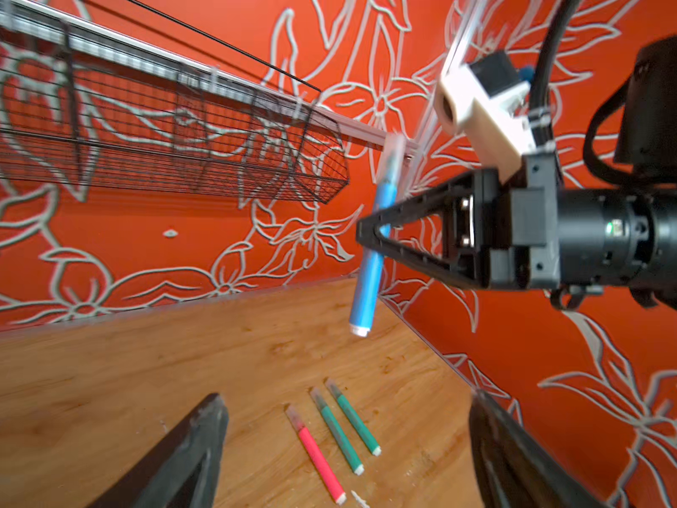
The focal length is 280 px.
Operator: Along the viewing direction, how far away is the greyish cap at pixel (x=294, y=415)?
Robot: 45.1 centimeters
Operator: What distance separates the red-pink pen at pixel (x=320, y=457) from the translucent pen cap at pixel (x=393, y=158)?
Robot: 39.4 centimeters
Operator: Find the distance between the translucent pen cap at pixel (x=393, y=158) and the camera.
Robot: 20.1 centimeters
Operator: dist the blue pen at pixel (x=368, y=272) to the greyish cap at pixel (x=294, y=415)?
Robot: 35.0 centimeters
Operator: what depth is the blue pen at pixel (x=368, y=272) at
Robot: 19.5 centimeters
